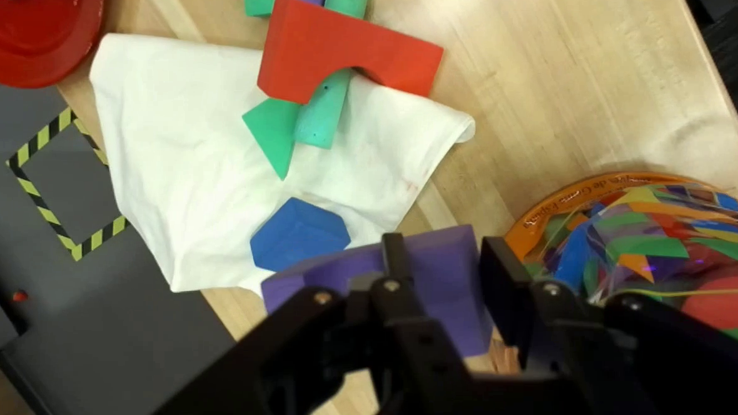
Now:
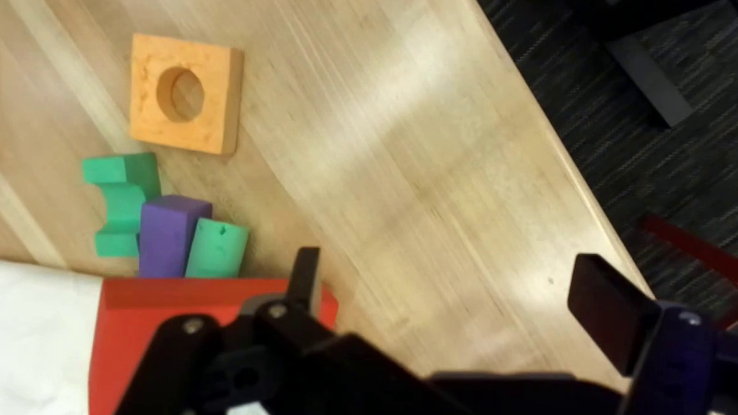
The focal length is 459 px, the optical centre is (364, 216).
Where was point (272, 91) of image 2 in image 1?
out of view
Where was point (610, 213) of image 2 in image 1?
hidden
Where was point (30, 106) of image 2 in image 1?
out of view
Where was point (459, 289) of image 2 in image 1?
[540, 43]
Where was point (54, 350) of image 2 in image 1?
[201, 105]
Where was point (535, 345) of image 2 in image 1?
[599, 90]
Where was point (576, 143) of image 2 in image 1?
hidden
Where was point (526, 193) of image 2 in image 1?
out of view
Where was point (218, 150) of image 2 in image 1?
out of view
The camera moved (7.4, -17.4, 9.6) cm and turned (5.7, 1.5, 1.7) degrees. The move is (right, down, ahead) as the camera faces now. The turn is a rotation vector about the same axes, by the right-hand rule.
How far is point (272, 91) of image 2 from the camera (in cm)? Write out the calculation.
Match in image 1: out of view, so can't triangulate
Depth by eye ≈ 33.5 cm
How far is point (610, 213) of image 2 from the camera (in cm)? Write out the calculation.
Match in image 1: hidden, so can't triangulate
Depth by eye ≈ 126.0 cm
